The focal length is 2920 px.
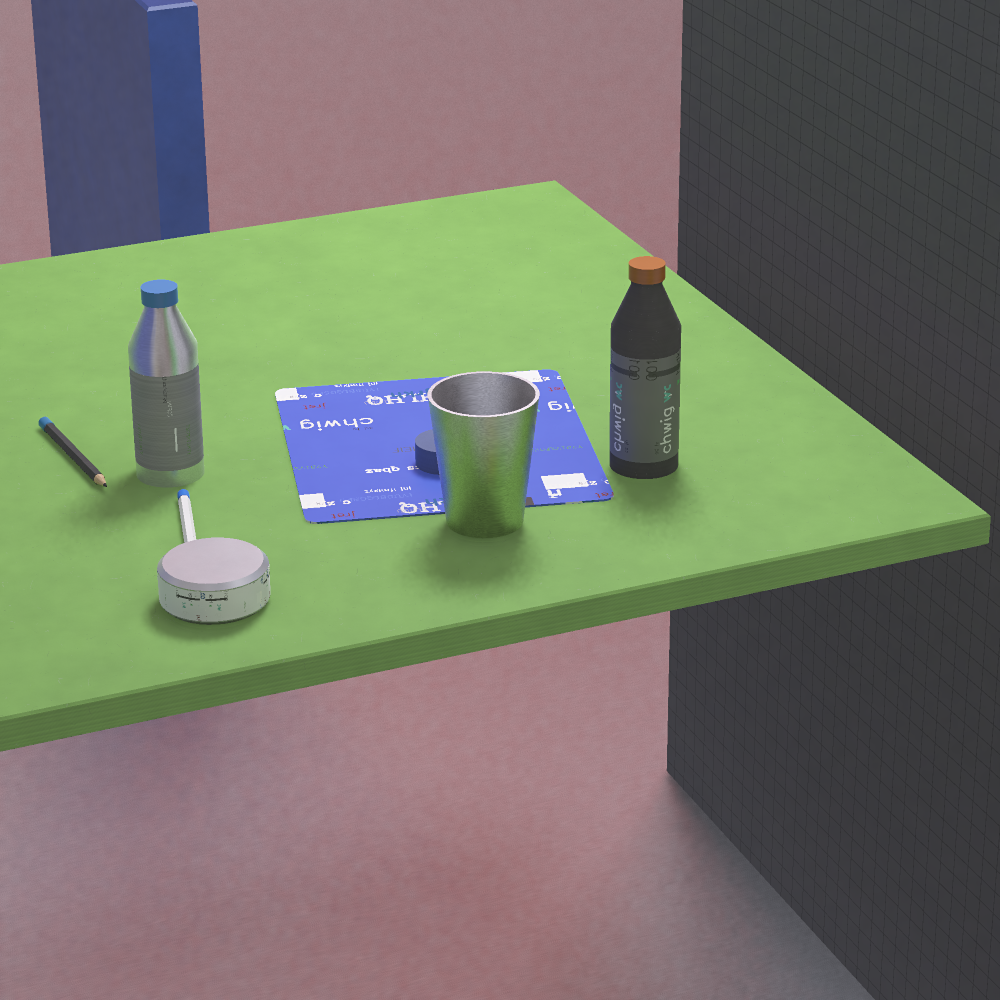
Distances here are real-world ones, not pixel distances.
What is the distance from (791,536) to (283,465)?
43.7 centimetres

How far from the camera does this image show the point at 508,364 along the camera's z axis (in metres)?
2.648

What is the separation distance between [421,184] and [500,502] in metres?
3.072

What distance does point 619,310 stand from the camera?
239.1cm

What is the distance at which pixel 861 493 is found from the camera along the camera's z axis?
2.403 metres

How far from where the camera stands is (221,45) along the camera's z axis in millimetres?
6099

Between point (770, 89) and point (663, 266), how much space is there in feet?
2.004

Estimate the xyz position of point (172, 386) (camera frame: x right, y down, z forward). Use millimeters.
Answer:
(-267, -93, 2384)

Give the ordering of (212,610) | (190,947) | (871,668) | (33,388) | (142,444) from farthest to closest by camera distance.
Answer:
(190,947)
(871,668)
(33,388)
(142,444)
(212,610)

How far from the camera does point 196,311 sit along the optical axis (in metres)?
2.766

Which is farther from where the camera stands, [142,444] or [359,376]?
[359,376]

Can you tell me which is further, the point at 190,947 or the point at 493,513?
the point at 190,947

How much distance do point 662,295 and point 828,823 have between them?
0.908 m

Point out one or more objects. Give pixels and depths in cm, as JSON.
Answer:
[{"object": "pencil", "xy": [72, 451], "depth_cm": 246.5}, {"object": "can", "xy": [213, 581], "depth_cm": 219.5}]

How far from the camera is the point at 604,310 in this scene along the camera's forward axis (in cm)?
276.1

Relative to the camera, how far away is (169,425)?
7.867ft

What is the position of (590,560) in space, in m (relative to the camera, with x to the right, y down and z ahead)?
(0.071, 0.048, 2.298)

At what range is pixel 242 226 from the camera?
5142 mm
